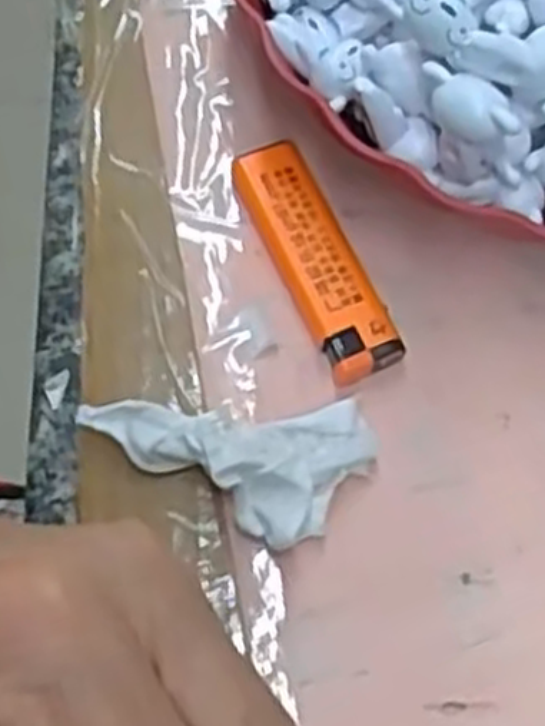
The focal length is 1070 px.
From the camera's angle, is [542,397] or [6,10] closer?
[542,397]

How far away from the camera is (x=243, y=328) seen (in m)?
0.328

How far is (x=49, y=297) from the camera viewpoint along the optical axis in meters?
0.342

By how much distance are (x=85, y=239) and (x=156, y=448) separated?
81mm

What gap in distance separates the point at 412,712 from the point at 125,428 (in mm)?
109

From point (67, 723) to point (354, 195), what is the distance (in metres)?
0.208

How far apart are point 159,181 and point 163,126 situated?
0.066 ft

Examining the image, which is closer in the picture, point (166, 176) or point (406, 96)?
point (406, 96)

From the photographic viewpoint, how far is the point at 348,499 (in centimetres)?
31.1

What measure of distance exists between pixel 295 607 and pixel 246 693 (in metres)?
0.102

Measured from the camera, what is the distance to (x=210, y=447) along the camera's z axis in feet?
0.977

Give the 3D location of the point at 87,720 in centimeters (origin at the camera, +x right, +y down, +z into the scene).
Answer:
(-3.0, 5.8, 18.3)

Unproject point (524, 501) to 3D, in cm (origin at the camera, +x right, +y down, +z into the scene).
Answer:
(7.3, 4.0, 31.5)

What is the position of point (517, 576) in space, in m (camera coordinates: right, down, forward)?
(0.069, 0.059, 0.306)

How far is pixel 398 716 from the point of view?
29.2 centimetres

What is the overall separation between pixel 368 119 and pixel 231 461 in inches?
4.31

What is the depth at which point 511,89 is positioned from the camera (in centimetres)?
30.5

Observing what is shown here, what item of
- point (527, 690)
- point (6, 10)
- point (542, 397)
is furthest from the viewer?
point (6, 10)

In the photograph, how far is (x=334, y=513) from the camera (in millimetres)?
309

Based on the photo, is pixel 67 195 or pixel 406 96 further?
pixel 67 195

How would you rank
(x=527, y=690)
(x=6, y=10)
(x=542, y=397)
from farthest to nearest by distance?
1. (x=6, y=10)
2. (x=542, y=397)
3. (x=527, y=690)

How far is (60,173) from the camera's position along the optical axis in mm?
358

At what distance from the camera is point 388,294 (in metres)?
0.336
